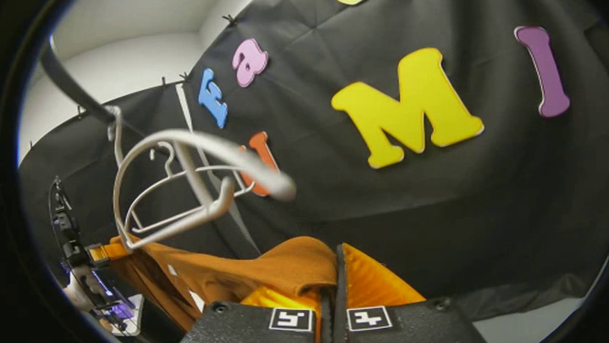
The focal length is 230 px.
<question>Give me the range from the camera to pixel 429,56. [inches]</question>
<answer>around 15.9 inches</answer>
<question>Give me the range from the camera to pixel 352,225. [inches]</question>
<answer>around 30.1 inches</answer>
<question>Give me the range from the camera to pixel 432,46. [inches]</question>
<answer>around 15.2 inches</answer>
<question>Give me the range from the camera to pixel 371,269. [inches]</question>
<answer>around 4.3 inches</answer>
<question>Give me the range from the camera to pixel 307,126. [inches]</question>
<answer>around 28.4 inches</answer>
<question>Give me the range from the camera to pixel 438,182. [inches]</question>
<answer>around 20.7 inches</answer>
